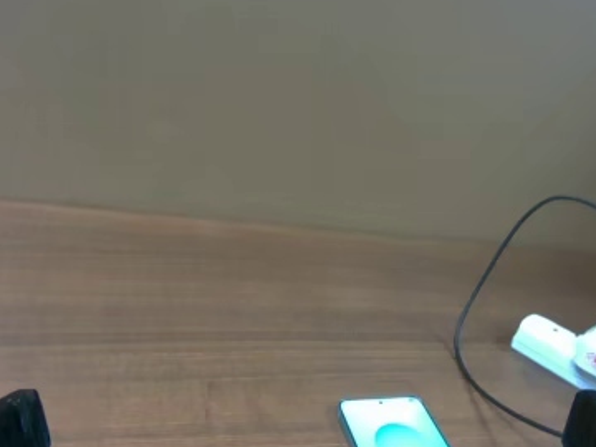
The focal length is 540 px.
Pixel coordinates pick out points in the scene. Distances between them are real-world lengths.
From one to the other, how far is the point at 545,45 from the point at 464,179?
0.635 ft

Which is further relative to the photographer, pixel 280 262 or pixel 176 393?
pixel 280 262

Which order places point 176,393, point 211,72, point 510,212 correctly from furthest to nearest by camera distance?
point 510,212 → point 211,72 → point 176,393

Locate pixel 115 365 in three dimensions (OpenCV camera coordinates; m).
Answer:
(-0.133, 0.103, 0.393)

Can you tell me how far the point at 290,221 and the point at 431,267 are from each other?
0.610 ft

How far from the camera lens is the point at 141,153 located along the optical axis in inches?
23.83

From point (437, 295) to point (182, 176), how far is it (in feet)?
1.055

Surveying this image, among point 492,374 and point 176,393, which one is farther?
point 492,374

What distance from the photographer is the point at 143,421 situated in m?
0.349

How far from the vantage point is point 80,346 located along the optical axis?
0.402m

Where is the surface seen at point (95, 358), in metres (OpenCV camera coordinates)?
(-0.148, 0.099, 0.394)

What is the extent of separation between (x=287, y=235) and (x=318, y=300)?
0.470ft

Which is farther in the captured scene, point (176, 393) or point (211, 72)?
point (211, 72)

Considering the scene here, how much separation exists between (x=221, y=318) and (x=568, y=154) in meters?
0.558

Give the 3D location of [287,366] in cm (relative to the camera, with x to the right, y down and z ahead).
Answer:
(-0.8, 11.5, 43.0)

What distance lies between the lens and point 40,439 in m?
0.094

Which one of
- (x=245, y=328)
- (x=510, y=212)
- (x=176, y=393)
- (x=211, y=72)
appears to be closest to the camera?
(x=176, y=393)

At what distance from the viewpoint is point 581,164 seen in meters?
0.760

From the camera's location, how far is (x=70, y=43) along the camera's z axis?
1.773 ft

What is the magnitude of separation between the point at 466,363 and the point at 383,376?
93 mm

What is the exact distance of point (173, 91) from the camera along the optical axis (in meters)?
0.584

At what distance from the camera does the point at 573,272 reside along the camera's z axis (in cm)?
74.6

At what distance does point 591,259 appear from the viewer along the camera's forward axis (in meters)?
0.811
